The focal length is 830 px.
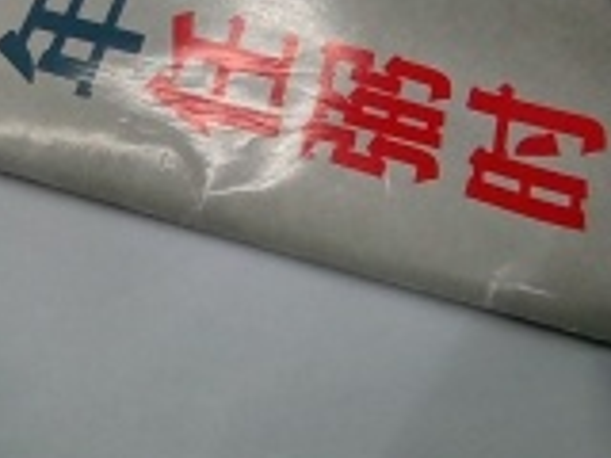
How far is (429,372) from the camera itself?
0.101 metres

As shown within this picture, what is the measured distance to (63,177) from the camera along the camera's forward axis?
0.332 feet

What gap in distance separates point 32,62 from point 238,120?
2.8cm

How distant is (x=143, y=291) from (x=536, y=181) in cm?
4.9

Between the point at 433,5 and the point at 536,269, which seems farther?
the point at 433,5

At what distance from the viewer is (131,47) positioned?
10.9 cm

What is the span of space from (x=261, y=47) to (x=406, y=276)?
0.036m

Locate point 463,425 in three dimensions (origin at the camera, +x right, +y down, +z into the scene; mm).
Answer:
(18, 23, 99)

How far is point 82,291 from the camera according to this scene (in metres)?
0.097

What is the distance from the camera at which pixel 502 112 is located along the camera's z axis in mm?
110

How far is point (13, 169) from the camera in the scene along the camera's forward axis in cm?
10.1

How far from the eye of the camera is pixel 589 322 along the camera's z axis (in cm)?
9.5

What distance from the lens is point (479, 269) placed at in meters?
0.107

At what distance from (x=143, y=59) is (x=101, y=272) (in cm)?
3.0

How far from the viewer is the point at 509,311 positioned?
10.1 cm

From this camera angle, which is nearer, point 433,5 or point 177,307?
point 177,307

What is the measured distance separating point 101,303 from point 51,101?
0.028m

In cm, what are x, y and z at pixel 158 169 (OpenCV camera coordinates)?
(-1.9, -0.7, 10.3)

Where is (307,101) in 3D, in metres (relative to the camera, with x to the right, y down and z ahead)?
(0.000, -0.017, 0.111)

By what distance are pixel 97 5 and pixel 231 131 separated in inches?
1.04
